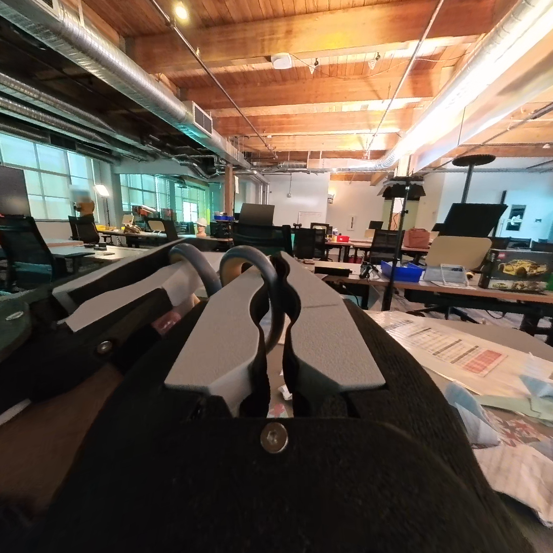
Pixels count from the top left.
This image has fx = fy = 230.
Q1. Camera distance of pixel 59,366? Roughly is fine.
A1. 9 centimetres.

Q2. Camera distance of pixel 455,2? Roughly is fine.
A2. 243 centimetres.

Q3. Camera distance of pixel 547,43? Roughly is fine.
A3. 240 centimetres.

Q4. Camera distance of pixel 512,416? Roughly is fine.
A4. 28 centimetres.

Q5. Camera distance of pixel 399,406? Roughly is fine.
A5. 6 centimetres.

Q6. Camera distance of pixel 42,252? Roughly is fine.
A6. 187 centimetres.

